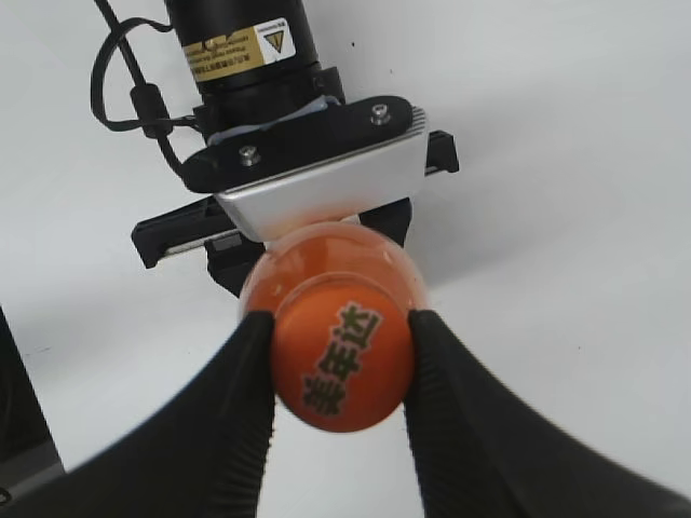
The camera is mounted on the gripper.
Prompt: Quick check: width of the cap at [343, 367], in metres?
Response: 0.029 m

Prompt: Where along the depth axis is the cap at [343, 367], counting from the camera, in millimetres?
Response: 104 mm

